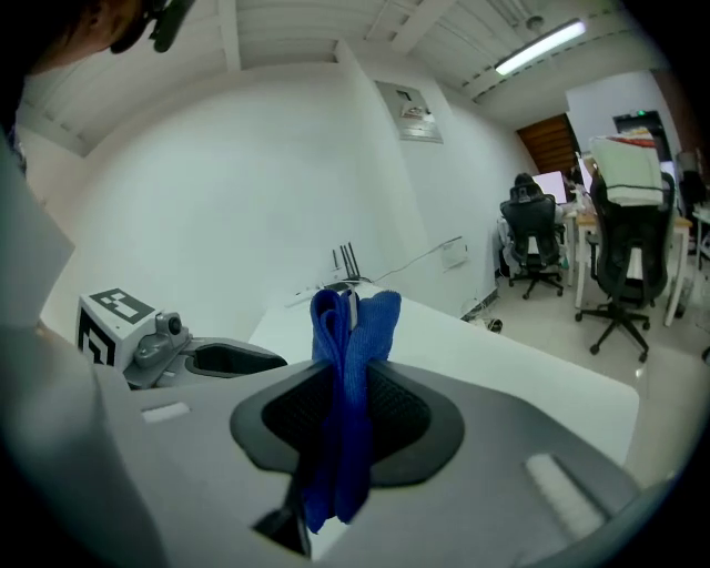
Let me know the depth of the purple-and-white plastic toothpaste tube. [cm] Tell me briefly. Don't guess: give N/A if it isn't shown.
N/A
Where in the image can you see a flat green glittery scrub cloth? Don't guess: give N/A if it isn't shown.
N/A
For the blue cloth and the point at <505, 210>, which is farther from the camera? Answer in a sentence. Don't guess: give N/A if it isn't shown.
Seen from the camera, of the blue cloth and the point at <505, 210> the further one is the point at <505, 210>.
